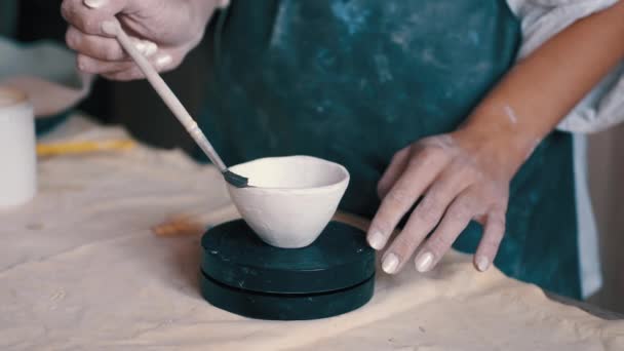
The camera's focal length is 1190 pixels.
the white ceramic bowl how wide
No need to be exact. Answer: About 9 cm
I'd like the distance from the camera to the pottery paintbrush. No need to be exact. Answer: About 94 cm
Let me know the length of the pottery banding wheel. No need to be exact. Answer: About 13 cm
